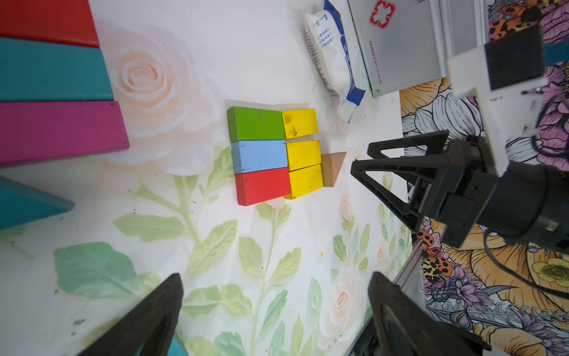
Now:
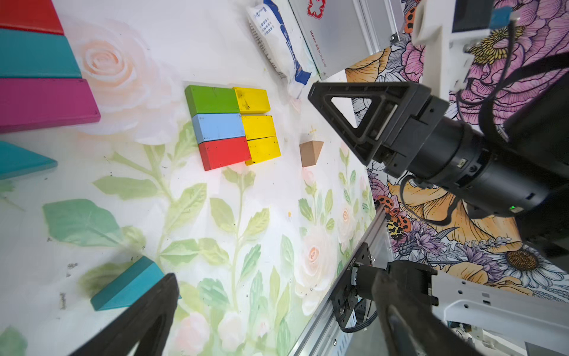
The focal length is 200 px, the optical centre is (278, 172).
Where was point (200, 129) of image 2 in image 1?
[240, 159]
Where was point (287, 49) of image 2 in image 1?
[345, 64]
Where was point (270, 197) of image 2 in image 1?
[304, 234]
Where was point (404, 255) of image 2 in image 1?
[438, 301]
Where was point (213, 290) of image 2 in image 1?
[230, 345]
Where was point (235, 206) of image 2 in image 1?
[265, 246]
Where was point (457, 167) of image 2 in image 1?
moved
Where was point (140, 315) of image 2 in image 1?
on the gripper
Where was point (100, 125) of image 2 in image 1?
[130, 152]
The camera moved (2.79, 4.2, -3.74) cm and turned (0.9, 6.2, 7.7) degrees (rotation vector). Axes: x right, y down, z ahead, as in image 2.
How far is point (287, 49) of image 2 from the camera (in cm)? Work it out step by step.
In image 1: (345, 64)
Lens distortion: small, but non-square pixels can throw off triangulation
Estimated depth ≈ 31.7 cm
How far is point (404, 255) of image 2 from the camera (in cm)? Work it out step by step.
In image 1: (438, 301)
Lens distortion: small, but non-square pixels can throw off triangulation
Estimated depth ≈ 68.1 cm
